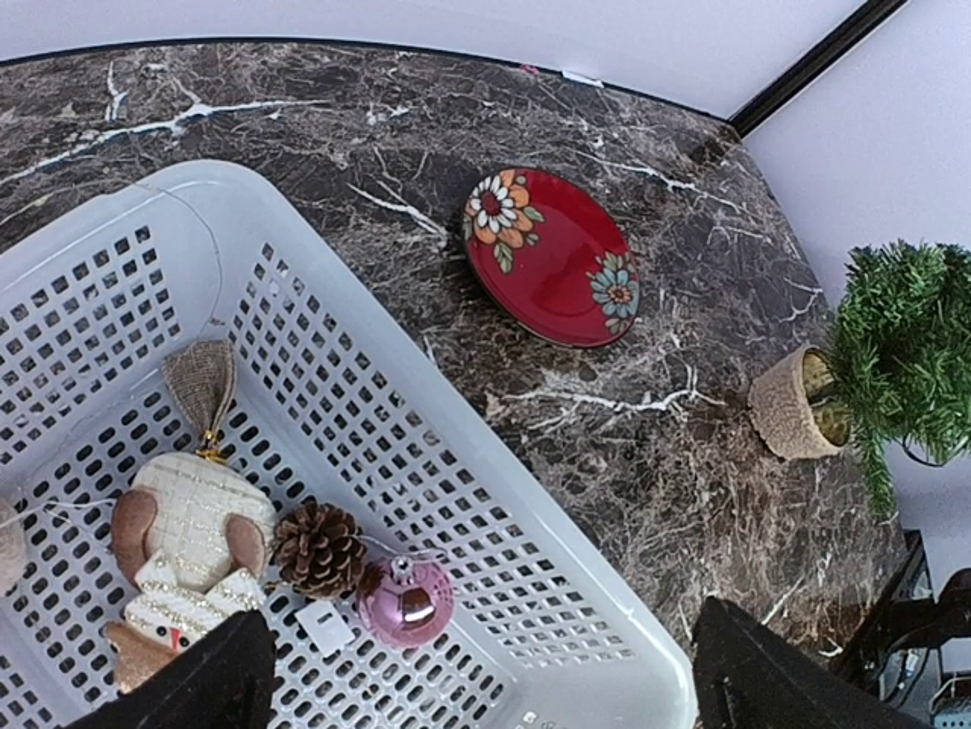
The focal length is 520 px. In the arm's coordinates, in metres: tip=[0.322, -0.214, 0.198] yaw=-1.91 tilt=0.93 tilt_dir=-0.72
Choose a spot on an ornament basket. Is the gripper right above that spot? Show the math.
Ornament basket: pixel (502, 501)
Spot straight below the gripper: (331, 605)
Error right in the picture: about 0.053 m
Error up in the picture: about 0.046 m
Picture right, in the arm's axes = (cos(yaw), sin(yaw)) = (cos(-1.91), sin(-1.91)) = (-0.333, -0.943)
Picture up, in the arm's axes = (-sin(yaw), cos(yaw)) = (0.943, -0.333)
Move = error right * picture right + error up * picture up = 0.053 * (-0.333, -0.943) + 0.046 * (0.943, -0.333) = (0.026, -0.065) m
Target = tip + move = (0.322, -0.214) + (0.026, -0.065) = (0.348, -0.279) m
Length of the move = sqrt(0.026^2 + (-0.065)^2) = 0.070 m
Lined up (within 0.02 m)? 0.070 >= 0.02, so no
